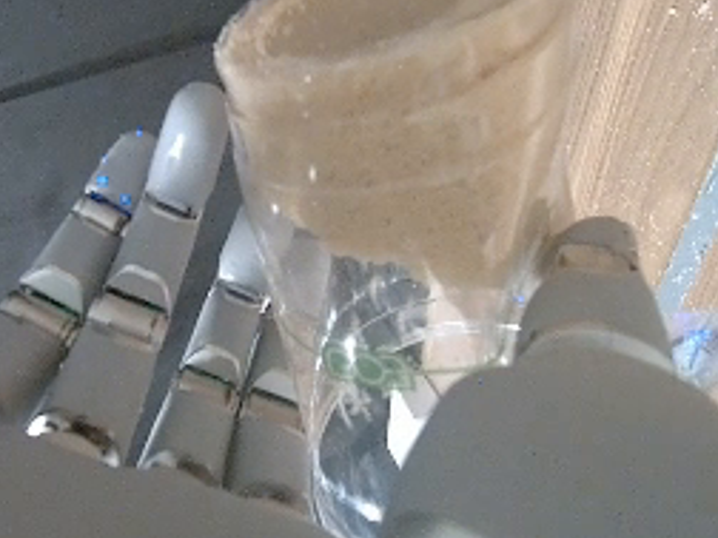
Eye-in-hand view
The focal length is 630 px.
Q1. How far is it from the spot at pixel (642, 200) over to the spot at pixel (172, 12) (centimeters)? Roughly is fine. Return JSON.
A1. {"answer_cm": 35}

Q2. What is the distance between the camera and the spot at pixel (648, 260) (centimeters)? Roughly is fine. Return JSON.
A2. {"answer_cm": 47}

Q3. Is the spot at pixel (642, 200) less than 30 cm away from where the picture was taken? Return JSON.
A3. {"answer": false}

